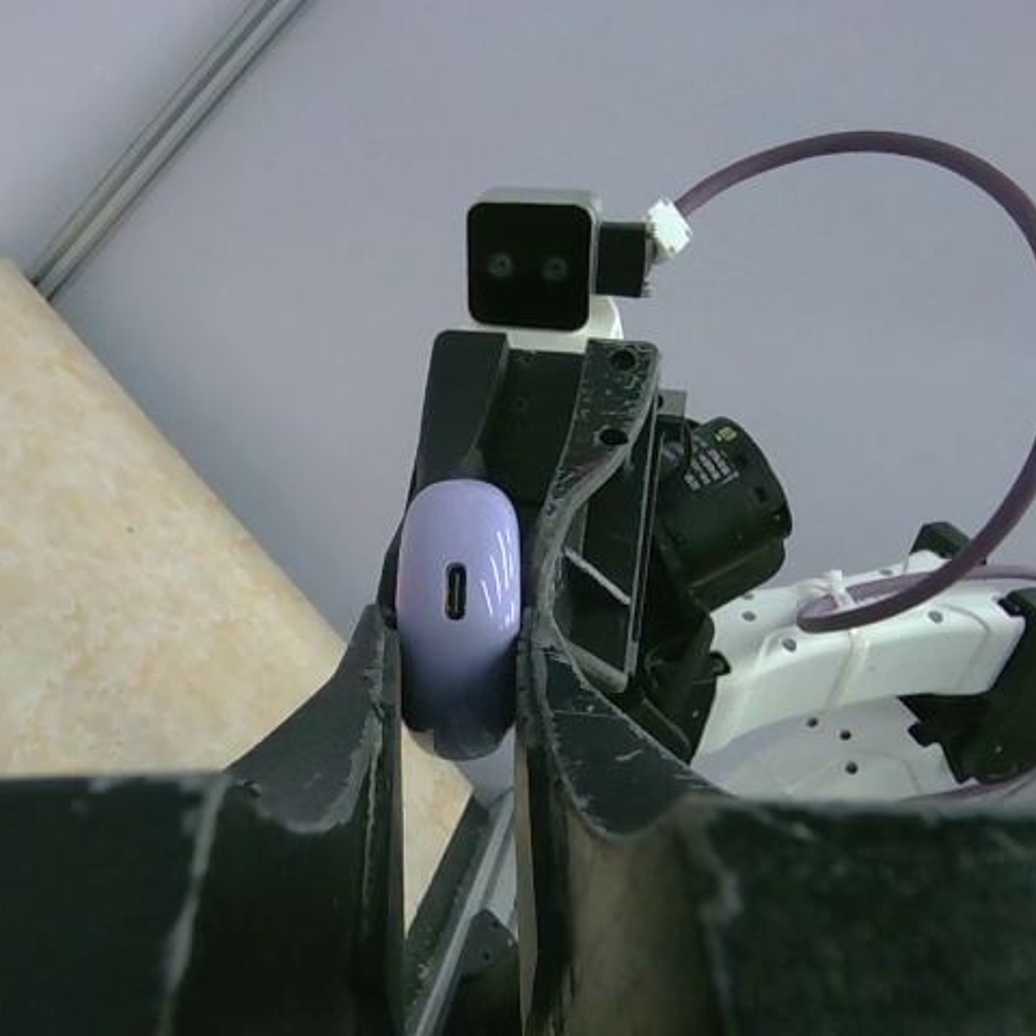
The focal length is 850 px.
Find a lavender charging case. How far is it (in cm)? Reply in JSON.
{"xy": [458, 594], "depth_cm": 13.1}
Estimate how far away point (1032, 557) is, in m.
0.729
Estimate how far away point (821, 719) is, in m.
0.489
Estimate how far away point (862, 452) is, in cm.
73.8
